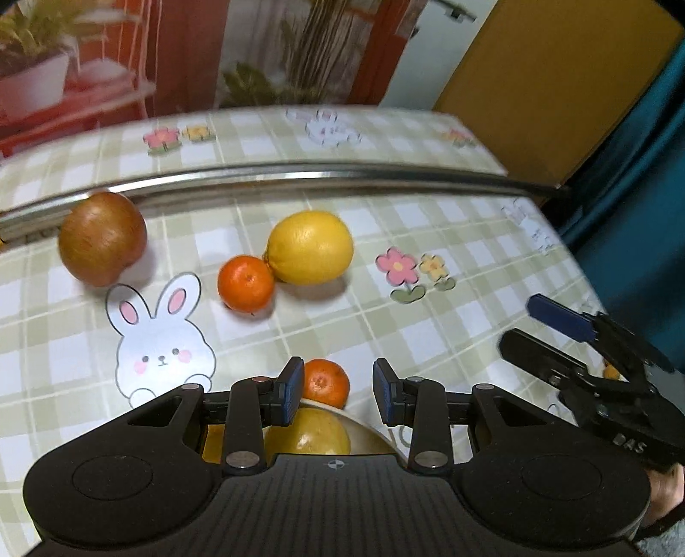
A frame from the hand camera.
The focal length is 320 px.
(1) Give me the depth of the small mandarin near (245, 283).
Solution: Approximately 7.8 inches.
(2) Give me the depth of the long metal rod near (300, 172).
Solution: Approximately 10.6 inches.
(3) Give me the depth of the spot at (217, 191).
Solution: Approximately 9.7 inches.
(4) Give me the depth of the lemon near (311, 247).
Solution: Approximately 8.2 inches.
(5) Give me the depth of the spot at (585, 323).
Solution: Approximately 7.0 inches.
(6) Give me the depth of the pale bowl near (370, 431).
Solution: Approximately 6.7 inches.
